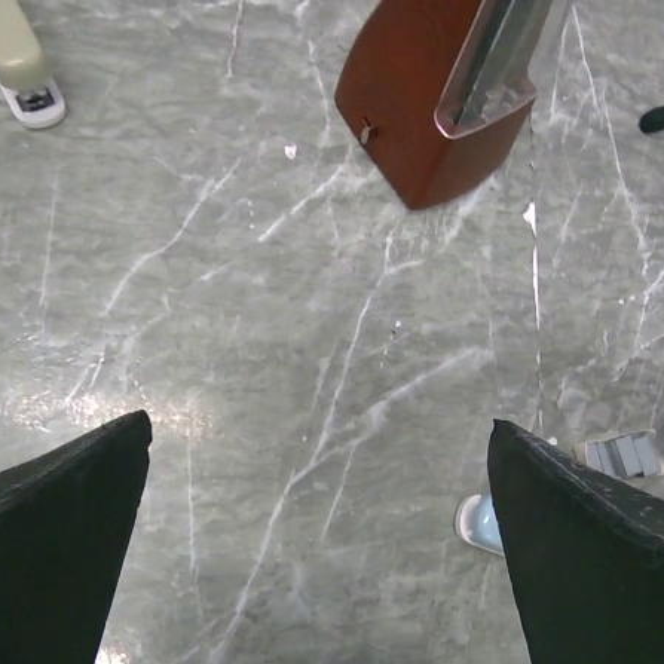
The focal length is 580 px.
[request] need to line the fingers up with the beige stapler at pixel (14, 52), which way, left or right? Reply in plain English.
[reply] Horizontally, the beige stapler at pixel (14, 52) is offset from the gripper to the left.
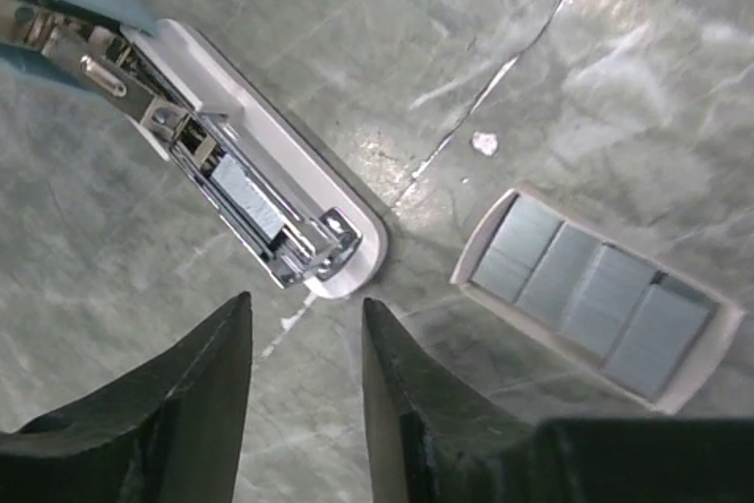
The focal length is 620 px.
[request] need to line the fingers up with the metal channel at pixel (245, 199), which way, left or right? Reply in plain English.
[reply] Horizontally, the metal channel at pixel (245, 199) is offset from the gripper to the left.
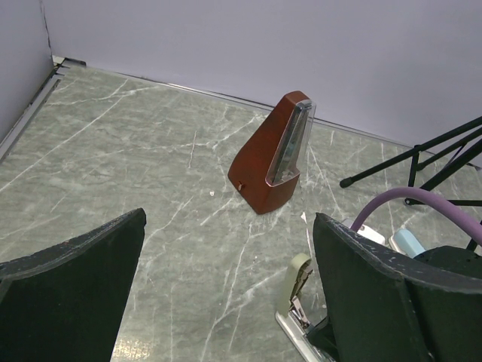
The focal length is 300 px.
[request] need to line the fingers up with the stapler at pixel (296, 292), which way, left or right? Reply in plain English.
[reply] Horizontally, the stapler at pixel (296, 292) is offset from the gripper to the right.
